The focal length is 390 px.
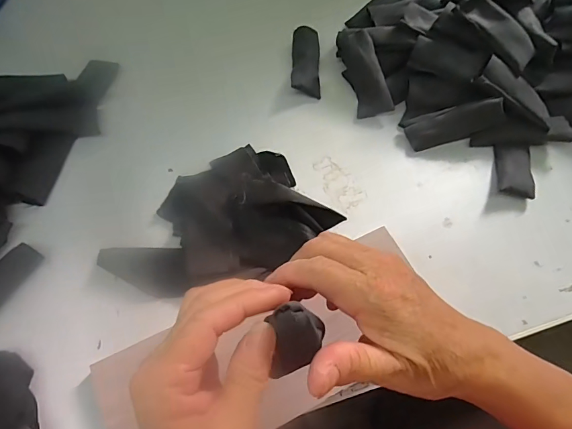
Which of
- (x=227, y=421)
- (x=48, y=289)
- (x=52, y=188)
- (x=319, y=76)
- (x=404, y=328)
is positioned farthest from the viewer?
(x=319, y=76)

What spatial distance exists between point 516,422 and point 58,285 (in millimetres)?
409

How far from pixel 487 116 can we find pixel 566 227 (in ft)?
0.50

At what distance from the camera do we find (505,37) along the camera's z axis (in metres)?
0.44

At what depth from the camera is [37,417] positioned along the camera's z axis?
34.1 centimetres

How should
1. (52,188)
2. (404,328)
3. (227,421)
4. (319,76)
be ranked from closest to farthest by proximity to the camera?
(227,421), (404,328), (52,188), (319,76)

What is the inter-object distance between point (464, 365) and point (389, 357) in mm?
47

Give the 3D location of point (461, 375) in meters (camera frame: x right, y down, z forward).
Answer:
(0.092, 0.084, 0.207)

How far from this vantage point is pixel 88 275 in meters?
0.41

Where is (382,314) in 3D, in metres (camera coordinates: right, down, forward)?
(0.048, 0.050, 0.196)

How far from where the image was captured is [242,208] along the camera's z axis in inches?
15.77

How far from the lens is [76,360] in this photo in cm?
36.9

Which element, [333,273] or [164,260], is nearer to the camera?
[333,273]

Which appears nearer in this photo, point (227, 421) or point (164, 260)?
point (227, 421)

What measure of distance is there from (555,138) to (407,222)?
0.656 ft

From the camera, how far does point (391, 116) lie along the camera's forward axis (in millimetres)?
496

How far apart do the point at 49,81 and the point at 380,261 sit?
0.49 metres

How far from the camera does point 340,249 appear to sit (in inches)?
9.02

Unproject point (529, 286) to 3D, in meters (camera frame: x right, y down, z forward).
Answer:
(0.253, 0.075, 0.409)

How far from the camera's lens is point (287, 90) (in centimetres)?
50.8

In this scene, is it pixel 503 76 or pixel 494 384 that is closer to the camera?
pixel 494 384

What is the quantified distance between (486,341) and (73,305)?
369 millimetres

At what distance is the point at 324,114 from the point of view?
0.50 meters
